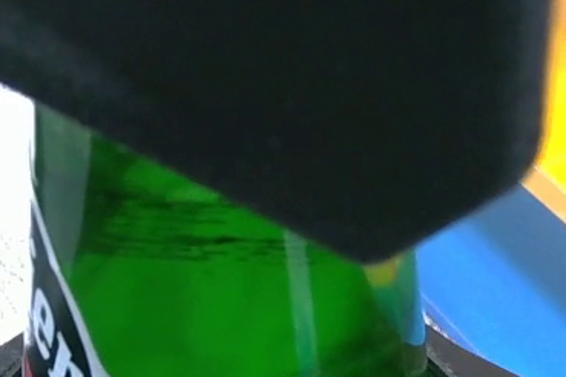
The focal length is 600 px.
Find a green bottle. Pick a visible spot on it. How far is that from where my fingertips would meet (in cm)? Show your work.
Where the fingertips would meet: pixel (234, 311), depth ~ 14.9 cm
Green bottle: pixel (224, 373), depth ~ 7.3 cm
Ahead = object depth - fingertip depth = 7.3 - 14.9 = -7.6 cm
Right of the fingertips ~ 0.0 cm
Down from the fingertips ~ -0.2 cm
Straight-line distance = sqrt(ahead**2 + right**2 + down**2) = sqrt((-7.6)**2 + 0.0**2 + (-0.2)**2) = 7.6 cm
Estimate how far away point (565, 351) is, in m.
0.307
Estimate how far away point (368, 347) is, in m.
0.077
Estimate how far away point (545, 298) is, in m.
0.321
